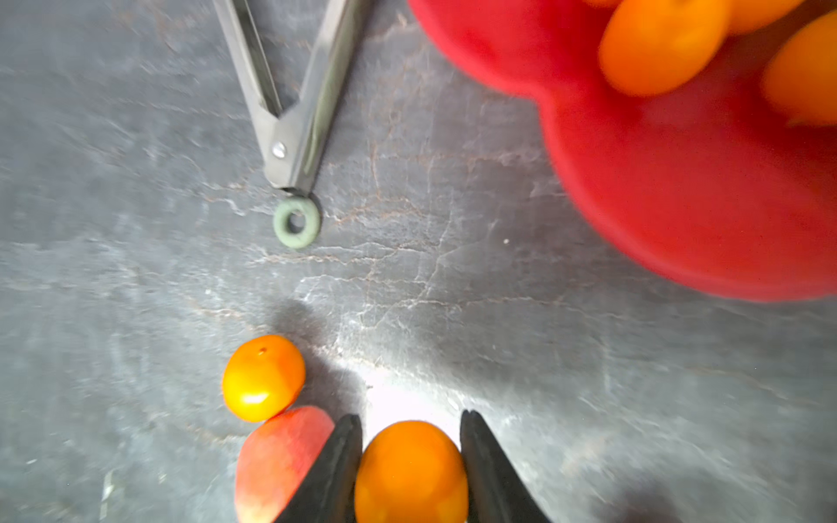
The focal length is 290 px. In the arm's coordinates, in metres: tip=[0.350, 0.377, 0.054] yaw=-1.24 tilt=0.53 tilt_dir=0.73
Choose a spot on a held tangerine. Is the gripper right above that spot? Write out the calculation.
Held tangerine: at (411, 471)
Spot straight below the gripper: (406, 427)
Error right in the picture ≈ 0.006 m
Error up in the picture ≈ 0.001 m
Picture right, in the arm's axes = (cos(yaw), sin(yaw)) = (cos(-1.24), sin(-1.24)) = (0.325, -0.946)
Picture up, in the arm's axes = (-sin(yaw), cos(yaw)) = (0.946, 0.325)
Move = error right × picture right + error up × picture up = 0.006 × (0.325, -0.946) + 0.001 × (0.946, 0.325) = (0.003, -0.005) m
Target = tip + move = (0.350, 0.377) + (0.003, -0.005) = (0.353, 0.372) m
Length of the move = √(0.003² + (-0.005)²) = 0.006 m
Lined up (within 0.02 m)? 0.006 < 0.02, so yes
